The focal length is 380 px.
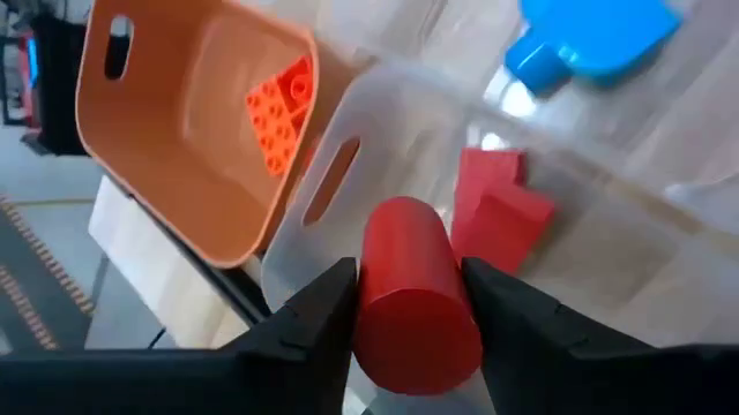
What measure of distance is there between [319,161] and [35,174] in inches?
122.41

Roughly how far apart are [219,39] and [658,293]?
0.348 metres

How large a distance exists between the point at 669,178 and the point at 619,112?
0.039 m

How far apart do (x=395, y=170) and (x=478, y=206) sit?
70 millimetres

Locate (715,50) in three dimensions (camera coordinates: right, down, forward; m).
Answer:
(0.151, -0.071, 0.163)

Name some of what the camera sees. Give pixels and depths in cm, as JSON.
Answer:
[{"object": "red cylinder block", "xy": [412, 296], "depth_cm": 8.0}]

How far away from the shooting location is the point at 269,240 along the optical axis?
21.3cm

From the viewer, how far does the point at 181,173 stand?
0.988 feet

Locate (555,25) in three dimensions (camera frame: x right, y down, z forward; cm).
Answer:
(8.2, -8.2, 16.5)

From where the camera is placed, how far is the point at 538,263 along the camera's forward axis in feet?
0.694

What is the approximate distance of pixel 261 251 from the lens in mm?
216

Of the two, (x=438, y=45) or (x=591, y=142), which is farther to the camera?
(x=438, y=45)

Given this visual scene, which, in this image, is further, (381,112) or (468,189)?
(381,112)

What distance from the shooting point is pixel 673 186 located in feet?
0.577

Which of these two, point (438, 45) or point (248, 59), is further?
point (248, 59)

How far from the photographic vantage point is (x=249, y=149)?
0.304 m

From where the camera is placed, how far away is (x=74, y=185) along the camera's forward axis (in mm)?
2164

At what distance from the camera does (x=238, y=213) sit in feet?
0.904
